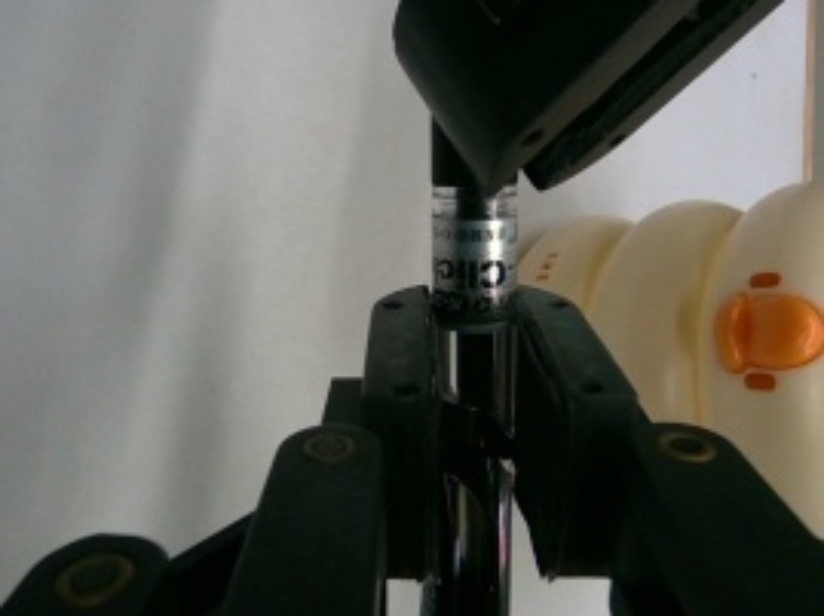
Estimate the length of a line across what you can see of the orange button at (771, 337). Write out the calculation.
True size ~ 1.6 cm
Opposite edges: (771, 295), (771, 369)
Size in the image = 369 - 295 = 74 px
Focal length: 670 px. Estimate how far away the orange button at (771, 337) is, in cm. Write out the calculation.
Distance = focal length * true size / size in the image = 670 * 1.6 / 74 = 14.5 cm
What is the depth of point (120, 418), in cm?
12.9
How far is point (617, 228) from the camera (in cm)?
20.2
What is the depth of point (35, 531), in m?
0.117
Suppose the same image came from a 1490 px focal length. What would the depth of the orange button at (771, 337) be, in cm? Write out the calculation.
Distance = focal length * true size / size in the image = 1490 * 1.6 / 74 = 32.2 cm
